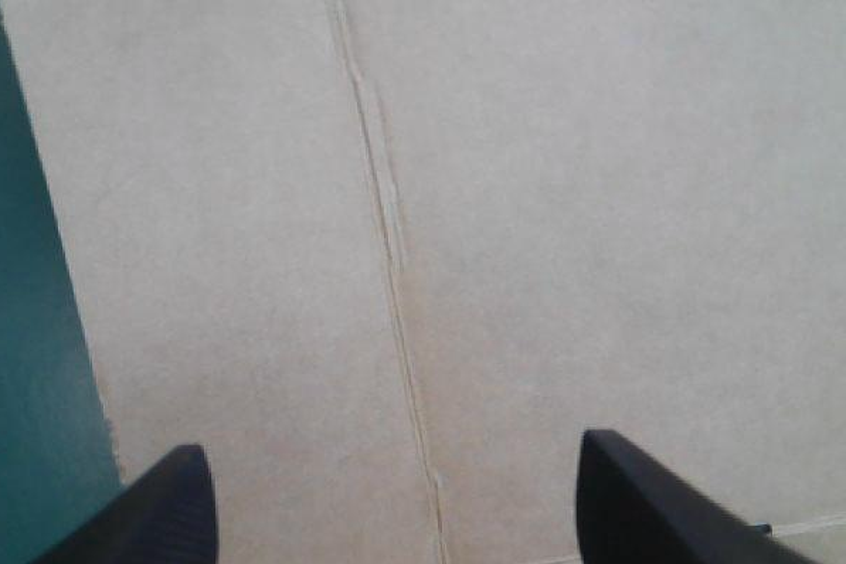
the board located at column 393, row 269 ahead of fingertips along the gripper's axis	136 millimeters
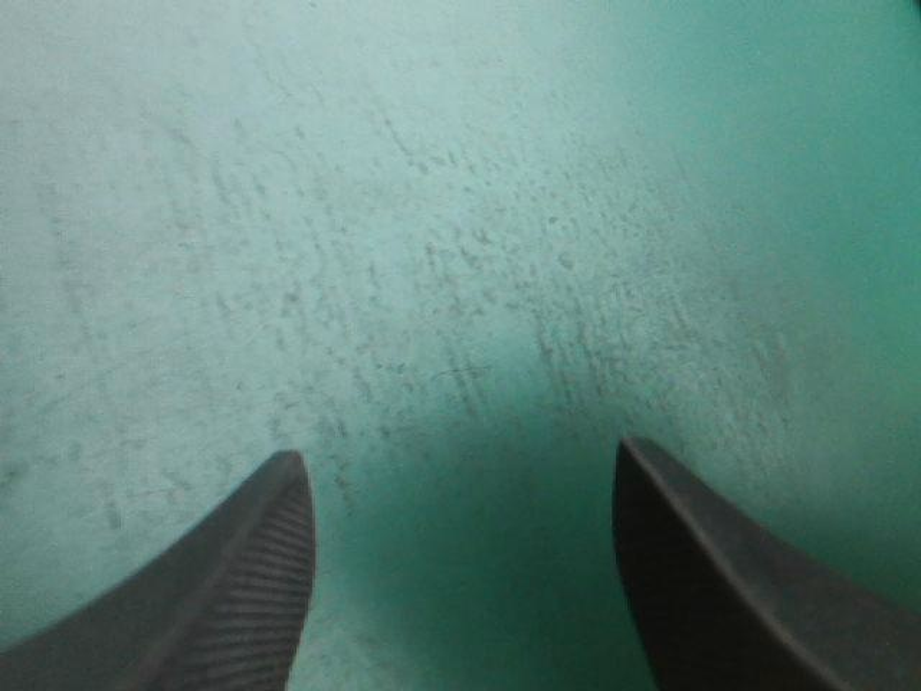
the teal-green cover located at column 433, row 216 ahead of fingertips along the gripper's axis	241 millimeters
